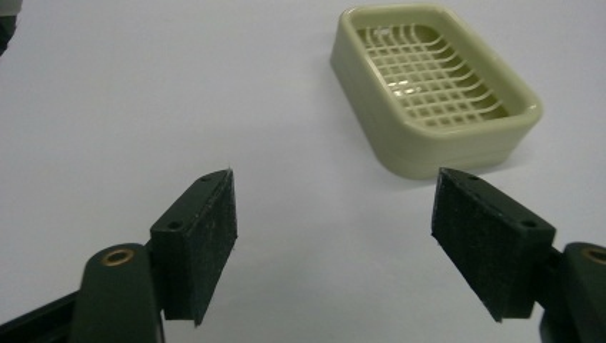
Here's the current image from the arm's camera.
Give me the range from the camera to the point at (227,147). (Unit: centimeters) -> 17.4 centimeters
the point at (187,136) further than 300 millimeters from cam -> no
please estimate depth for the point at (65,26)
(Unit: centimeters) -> 23.1 centimeters
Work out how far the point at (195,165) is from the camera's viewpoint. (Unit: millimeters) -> 166 millimeters
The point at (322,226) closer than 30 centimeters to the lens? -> yes
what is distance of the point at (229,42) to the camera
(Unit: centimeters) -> 23.3 centimeters
